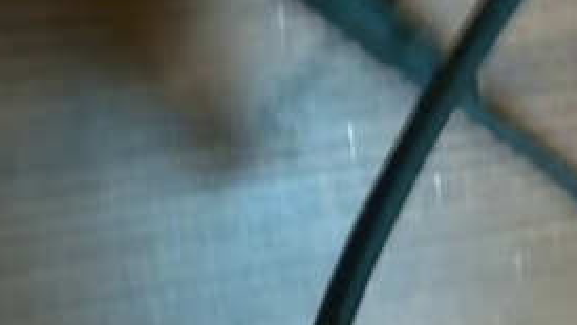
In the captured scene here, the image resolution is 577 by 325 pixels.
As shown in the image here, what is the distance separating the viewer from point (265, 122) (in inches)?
4.18

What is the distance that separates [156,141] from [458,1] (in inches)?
1.94

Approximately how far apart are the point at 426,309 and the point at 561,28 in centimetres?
6.0

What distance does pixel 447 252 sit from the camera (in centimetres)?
12.7

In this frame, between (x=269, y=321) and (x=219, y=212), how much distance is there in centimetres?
2.9

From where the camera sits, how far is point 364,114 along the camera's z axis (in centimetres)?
10.8

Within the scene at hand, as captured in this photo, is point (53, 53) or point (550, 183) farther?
point (550, 183)

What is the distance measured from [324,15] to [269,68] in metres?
0.011

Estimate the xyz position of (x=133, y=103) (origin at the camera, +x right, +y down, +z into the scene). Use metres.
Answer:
(-0.023, -0.008, 0.101)

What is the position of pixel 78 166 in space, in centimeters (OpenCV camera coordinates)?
(-3.2, 0.1, 10.5)

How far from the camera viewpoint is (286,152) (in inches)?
4.32

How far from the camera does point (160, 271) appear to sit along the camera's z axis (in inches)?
4.68

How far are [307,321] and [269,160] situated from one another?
3.9cm

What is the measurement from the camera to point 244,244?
0.119 meters

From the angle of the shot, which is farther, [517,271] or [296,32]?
[517,271]

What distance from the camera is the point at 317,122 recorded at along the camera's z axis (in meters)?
0.108

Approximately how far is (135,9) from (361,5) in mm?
31

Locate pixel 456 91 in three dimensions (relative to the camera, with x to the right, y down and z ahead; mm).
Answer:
(26, -11, 108)

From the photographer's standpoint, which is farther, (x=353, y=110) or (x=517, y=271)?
(x=517, y=271)

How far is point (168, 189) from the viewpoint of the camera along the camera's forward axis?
110 mm

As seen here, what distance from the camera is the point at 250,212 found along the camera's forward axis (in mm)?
115
